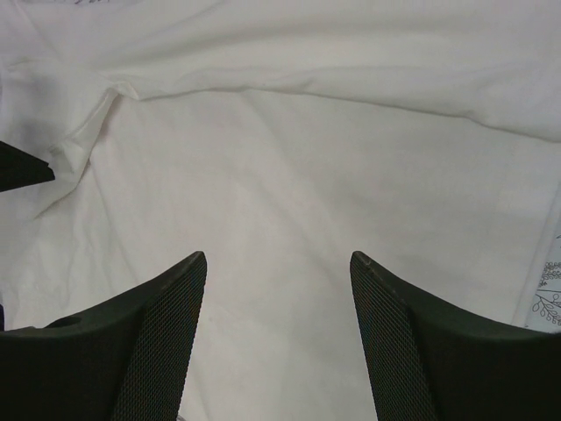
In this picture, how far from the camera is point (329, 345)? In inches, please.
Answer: 9.9 in
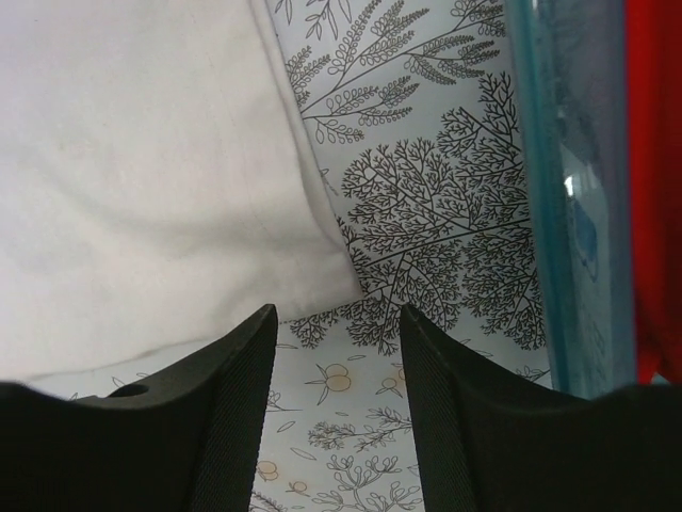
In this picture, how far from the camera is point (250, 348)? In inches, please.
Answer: 4.1 in
